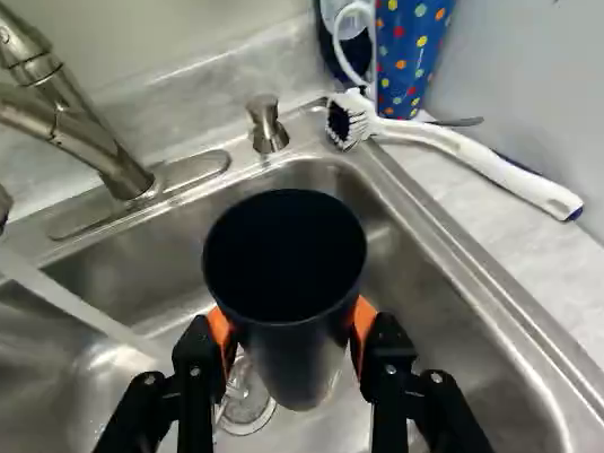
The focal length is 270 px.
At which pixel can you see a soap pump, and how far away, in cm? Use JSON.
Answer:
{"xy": [268, 125], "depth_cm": 37.1}

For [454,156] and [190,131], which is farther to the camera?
[190,131]

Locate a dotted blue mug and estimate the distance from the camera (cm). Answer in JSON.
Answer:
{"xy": [413, 51], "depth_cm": 31.3}

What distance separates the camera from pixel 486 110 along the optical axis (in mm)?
325

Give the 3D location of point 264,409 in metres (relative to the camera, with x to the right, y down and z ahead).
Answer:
(-0.056, 0.277, 0.379)

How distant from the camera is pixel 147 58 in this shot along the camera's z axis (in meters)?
0.363

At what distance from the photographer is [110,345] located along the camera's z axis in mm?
425

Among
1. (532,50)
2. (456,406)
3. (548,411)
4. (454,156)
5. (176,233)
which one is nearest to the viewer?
(456,406)

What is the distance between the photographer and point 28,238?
34.7cm

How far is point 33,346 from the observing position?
339 mm

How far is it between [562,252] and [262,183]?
0.331 metres

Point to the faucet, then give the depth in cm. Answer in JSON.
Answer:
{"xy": [43, 119], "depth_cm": 20.9}

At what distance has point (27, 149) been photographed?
0.344 meters

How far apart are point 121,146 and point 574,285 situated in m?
0.470

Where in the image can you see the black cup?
(297, 362)

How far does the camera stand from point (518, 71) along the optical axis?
279mm

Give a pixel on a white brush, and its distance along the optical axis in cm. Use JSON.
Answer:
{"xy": [471, 154], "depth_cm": 30.9}

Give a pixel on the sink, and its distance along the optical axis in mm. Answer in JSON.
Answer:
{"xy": [462, 346], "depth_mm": 263}

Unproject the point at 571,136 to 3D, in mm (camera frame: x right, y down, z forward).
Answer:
(240, -80, 253)

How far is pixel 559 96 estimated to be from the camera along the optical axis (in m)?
0.253

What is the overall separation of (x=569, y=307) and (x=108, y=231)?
0.490 m

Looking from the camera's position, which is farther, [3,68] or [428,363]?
[428,363]

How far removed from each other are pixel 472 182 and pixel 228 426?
0.460 meters
